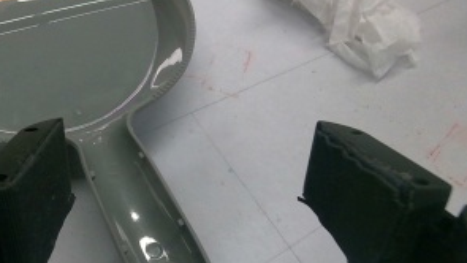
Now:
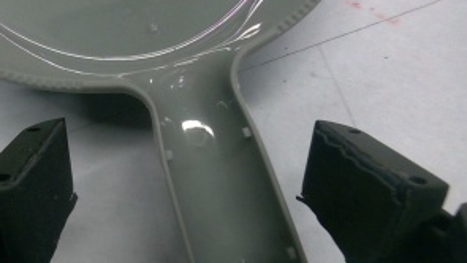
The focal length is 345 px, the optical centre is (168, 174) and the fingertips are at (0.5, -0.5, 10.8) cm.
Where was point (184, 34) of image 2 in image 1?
[99, 113]
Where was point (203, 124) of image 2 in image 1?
[116, 161]
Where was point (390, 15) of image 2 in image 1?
[232, 92]
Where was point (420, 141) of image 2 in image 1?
[268, 164]
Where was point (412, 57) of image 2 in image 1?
[251, 115]
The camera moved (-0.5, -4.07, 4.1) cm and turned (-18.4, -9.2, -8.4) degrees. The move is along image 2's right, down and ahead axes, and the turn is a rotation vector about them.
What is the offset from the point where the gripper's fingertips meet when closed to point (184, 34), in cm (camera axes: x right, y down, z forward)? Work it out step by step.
Match in image 1: (99, 113)
Lens distortion: small
Corrected for the turn = (99, 113) rotated by (18.4, 9.2, 8.4) degrees = (170, -17)
Parallax in y = -17 - 34 = -51 px
Pixels from centre = -17 - 174 = -191 px
Depth = (focal length × move down - pixels from centre × move ahead) / parallax = (345 × (-4.07) - (-191) × 4.1) / (-51) = (-1404.15 - (-783.1)) / (-51) = -621.05 / (-51) = 12.2 cm
Right of the camera = (x - centre x) × depth / focal length = (184 - 168) × 12.2 / 345 = 0.6 cm
Down from the camera = (y - centre y) × depth / focal length = (34 - 174) × 12.2 / 345 = -5.0 cm
Offset = (right, down, depth) - fingertips = (0.6, -5.0, 12.2) - (0.5, -0.5, 10.8) = (0.1, -4.5, 1.4) cm
Between the fingers? no
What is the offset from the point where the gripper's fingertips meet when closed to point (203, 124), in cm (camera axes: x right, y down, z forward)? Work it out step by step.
Match in image 1: (116, 161)
Lens distortion: small
Corrected for the turn = (116, 161) rotated by (18.4, 9.2, 8.4) degrees = (182, 42)
Parallax in y = 42 - 124 = -82 px
Pixels from centre = 42 - 174 = -132 px
Depth = (focal length × move down - pixels from centre × move ahead) / parallax = (345 × (-4.07) - (-132) × 4.1) / (-82) = (-1404.15 - (-541.2)) / (-82) = -862.95 / (-82) = 10.5 cm
Right of the camera = (x - centre x) × depth / focal length = (203 - 168) × 10.5 / 345 = 1.1 cm
Down from the camera = (y - centre y) × depth / focal length = (124 - 174) × 10.5 / 345 = -1.5 cm
Offset = (right, down, depth) - fingertips = (1.1, -1.5, 10.5) - (0.5, -0.5, 10.8) = (0.6, -1.0, -0.3) cm
Between the fingers? maybe
